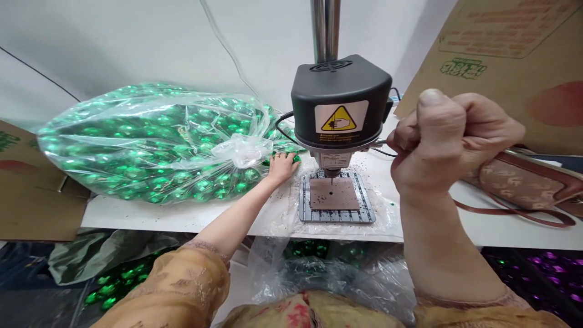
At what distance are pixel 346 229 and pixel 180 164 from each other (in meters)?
0.463

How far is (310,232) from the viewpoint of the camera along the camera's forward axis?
0.336 meters

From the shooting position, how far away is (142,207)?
0.511m

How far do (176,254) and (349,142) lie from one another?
31.2 centimetres

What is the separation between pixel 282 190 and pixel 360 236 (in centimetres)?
24.5

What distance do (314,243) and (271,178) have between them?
1.637 feet

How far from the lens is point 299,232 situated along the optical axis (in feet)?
1.108

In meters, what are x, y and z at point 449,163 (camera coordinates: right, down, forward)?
(0.112, -0.001, 0.100)

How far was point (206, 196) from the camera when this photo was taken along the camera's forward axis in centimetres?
42.5

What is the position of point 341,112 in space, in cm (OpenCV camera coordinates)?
(3.9, -5.2, 10.8)

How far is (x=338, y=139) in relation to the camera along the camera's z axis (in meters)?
0.130

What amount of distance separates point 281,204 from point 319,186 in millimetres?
128

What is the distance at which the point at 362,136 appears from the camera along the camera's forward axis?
0.424ft

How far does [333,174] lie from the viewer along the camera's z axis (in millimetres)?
257

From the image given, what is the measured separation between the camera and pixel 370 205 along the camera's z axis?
33.8cm

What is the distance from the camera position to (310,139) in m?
0.144

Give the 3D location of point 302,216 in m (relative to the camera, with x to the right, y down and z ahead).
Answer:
(0.032, 0.169, 0.345)
